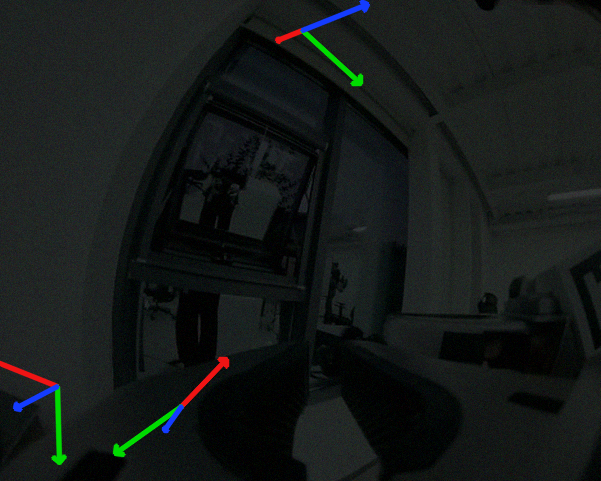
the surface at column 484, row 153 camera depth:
1.58 m
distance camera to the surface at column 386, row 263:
1.55 m
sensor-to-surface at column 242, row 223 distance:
0.85 m
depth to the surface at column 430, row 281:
1.16 m
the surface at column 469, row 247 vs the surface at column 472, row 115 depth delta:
0.51 m
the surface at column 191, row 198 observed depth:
0.75 m
